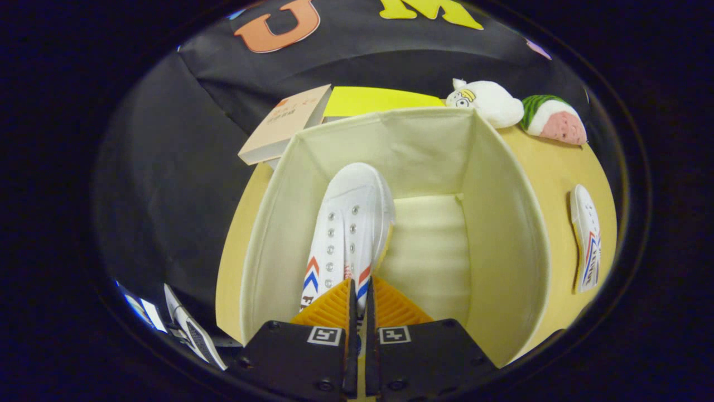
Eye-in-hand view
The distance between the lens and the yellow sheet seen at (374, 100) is 305 millimeters.
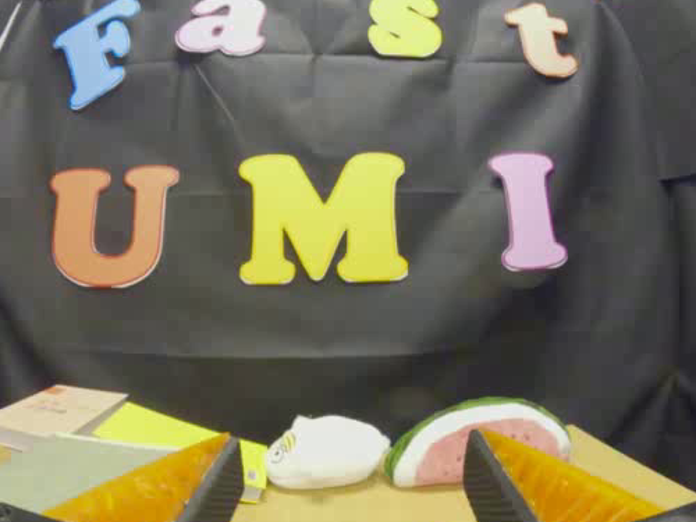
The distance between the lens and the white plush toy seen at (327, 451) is 588 millimeters.
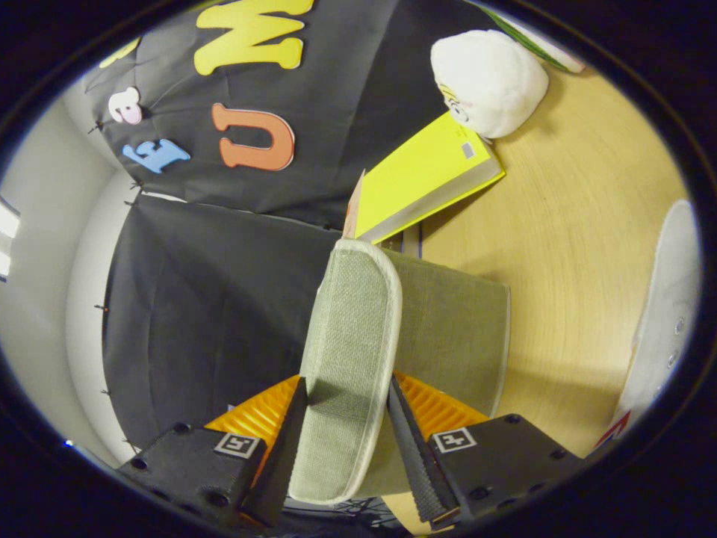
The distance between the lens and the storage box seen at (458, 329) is 171 millimeters.
